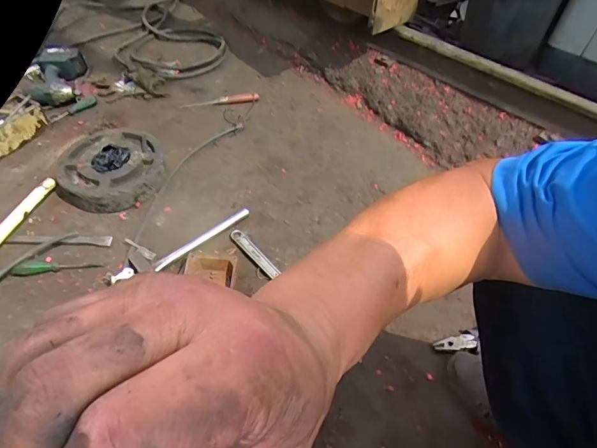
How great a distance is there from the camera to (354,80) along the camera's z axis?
1.36 metres

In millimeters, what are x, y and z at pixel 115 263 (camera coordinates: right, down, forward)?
(-403, 88, 848)

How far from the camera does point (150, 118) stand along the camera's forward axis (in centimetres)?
126.8

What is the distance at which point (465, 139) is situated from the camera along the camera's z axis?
43.22 inches

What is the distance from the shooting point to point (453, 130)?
43.82 inches

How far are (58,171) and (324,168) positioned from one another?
26.18 inches

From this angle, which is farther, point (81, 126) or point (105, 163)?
point (81, 126)

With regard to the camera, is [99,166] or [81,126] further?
[81,126]

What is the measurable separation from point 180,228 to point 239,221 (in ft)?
0.47

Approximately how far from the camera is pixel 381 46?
1.42m

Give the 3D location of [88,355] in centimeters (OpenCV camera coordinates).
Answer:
(-5.4, 3.4, 10.0)

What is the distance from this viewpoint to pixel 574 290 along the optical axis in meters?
0.28

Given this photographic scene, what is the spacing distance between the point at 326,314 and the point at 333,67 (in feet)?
4.67

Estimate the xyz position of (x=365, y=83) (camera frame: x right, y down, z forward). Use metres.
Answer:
(0.236, -0.492, 1.351)

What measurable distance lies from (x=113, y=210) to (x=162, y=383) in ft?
3.06

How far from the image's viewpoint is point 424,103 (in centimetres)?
121.4

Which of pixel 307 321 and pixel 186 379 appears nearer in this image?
pixel 186 379

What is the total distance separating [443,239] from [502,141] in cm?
94.1

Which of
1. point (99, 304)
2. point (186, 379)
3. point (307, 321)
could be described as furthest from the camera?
point (307, 321)

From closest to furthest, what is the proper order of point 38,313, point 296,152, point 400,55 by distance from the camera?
1. point 38,313
2. point 296,152
3. point 400,55

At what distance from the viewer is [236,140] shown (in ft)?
3.73

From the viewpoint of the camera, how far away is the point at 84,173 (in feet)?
3.10

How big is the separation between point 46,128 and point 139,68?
381 millimetres
